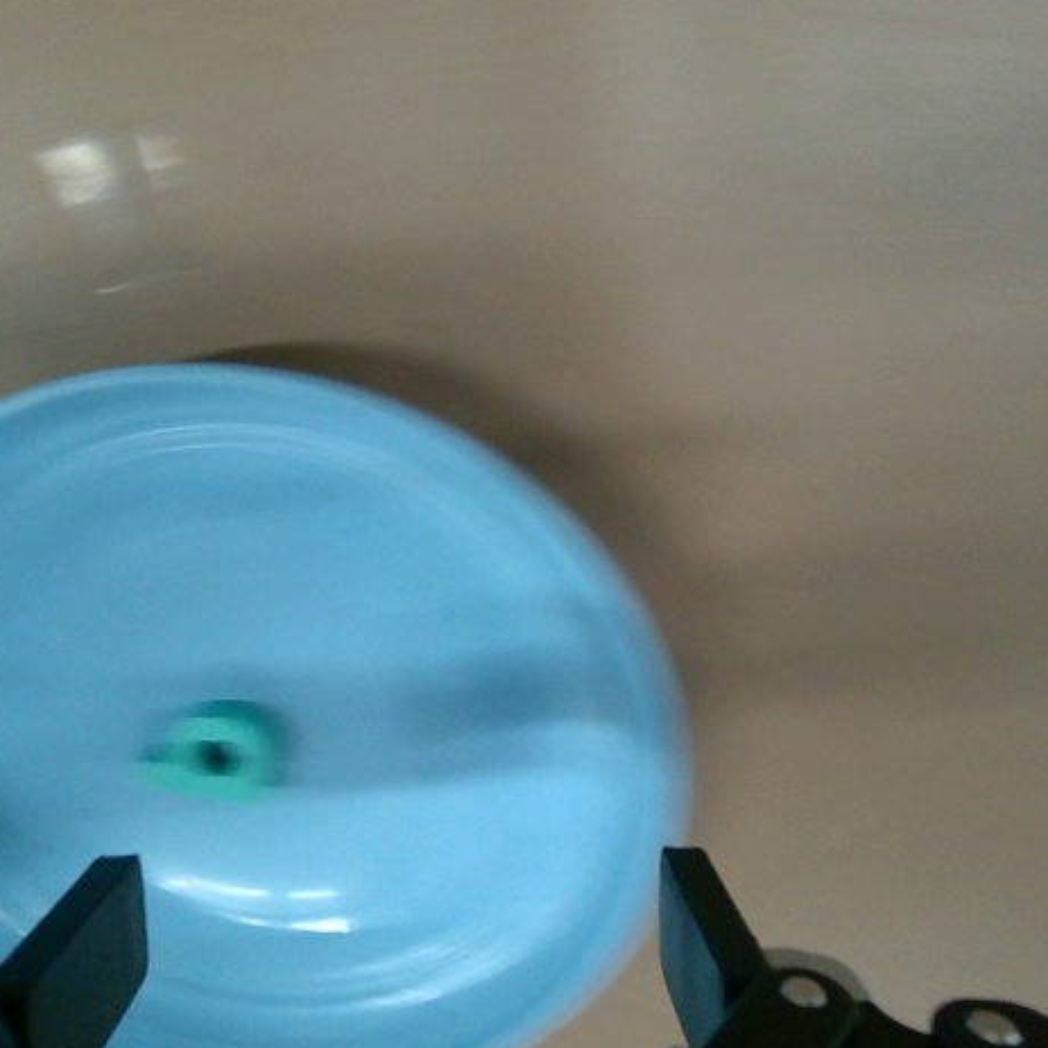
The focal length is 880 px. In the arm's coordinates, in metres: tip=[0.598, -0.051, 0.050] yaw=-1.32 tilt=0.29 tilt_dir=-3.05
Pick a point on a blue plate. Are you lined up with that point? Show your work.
Blue plate: pixel (299, 573)
Going straight down, the gripper lands at: (428, 716)
Error right in the image: about -0.029 m
Error up in the image: about 0.037 m
Image right, in the arm's axes = (cos(yaw), sin(yaw)) = (cos(-1.32), sin(-1.32)) = (0.248, -0.969)
Image up, in the arm's axes = (-sin(yaw), cos(yaw)) = (0.969, 0.248)
Move = error right * image right + error up * image up = -0.029 * (0.248, -0.969) + 0.037 * (0.969, 0.248) = (0.029, 0.037) m
Goal = tip + move = (0.598, -0.051) + (0.029, 0.037) = (0.627, -0.014) m
Distance to move = sqrt(0.029^2 + 0.037^2) = 0.047 m
Lined up (within 0.02 m)? 0.047 >= 0.02, so no
